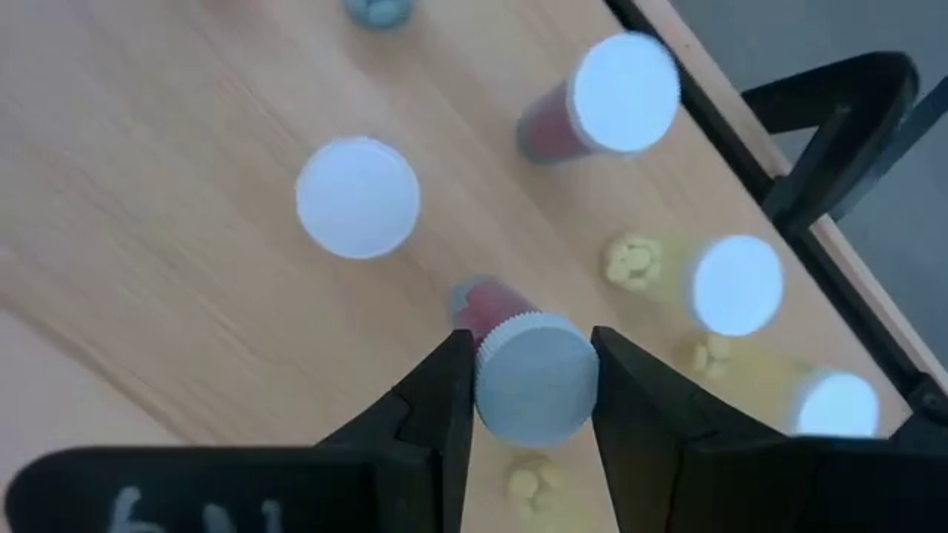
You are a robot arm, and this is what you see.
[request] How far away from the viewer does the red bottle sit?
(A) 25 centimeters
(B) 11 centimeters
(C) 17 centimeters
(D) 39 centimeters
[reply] (B)
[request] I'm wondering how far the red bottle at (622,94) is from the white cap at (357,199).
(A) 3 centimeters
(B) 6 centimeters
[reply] (B)
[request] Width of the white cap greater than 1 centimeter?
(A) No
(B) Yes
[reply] (B)
